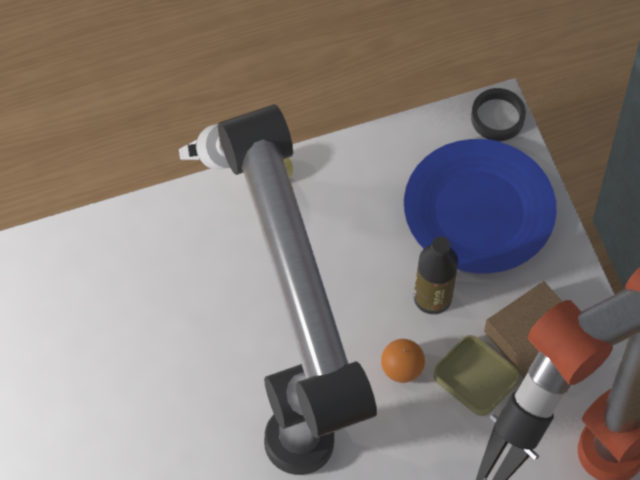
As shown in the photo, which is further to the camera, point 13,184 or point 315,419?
point 13,184

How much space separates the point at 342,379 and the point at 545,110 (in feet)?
5.60

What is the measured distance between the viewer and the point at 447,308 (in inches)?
174.29

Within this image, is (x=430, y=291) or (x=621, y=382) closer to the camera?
(x=621, y=382)

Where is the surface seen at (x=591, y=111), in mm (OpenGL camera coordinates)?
(561, 266, -5435)

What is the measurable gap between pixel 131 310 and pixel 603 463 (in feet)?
2.71

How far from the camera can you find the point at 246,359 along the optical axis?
4.38 metres

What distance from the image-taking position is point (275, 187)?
13.311 feet

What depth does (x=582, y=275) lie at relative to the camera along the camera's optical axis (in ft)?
14.66

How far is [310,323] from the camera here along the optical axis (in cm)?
391.8

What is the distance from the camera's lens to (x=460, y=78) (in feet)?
17.92

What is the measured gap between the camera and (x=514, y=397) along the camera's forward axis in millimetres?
3889

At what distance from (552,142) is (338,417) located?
168.1 cm

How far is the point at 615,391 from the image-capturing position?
13.394ft

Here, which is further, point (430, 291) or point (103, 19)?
point (103, 19)

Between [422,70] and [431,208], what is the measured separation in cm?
100.2

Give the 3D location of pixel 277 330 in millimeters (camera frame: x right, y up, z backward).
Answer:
(-71, -151, -4401)

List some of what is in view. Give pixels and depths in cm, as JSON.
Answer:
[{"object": "tray", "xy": [476, 375], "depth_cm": 437.1}]
